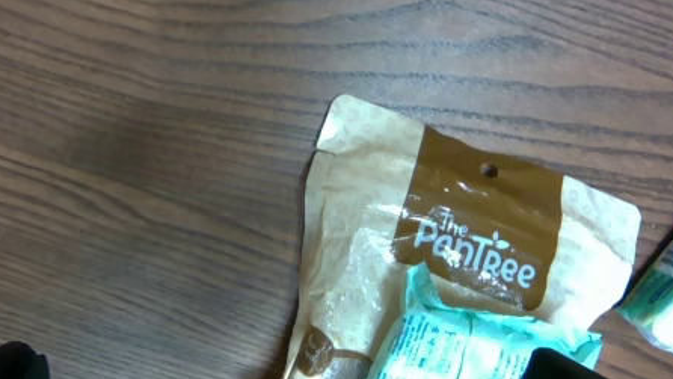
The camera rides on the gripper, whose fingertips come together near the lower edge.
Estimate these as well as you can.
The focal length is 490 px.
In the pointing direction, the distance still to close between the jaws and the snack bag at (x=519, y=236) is 111 millimeters.
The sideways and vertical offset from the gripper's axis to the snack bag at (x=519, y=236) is 106 millimeters to the right and 34 millimeters down.
